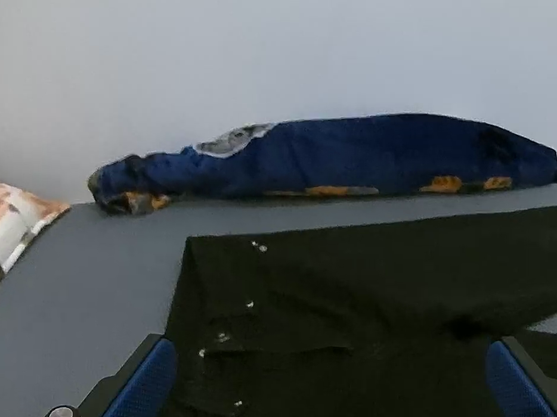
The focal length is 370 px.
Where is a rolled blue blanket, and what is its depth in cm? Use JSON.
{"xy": [328, 155], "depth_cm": 54.2}
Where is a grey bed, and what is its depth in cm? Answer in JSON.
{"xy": [48, 321], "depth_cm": 34.9}
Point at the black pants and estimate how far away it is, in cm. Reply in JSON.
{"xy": [340, 363], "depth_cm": 30.3}
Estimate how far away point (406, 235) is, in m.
0.486
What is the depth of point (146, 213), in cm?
56.5
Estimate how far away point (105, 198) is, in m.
0.547
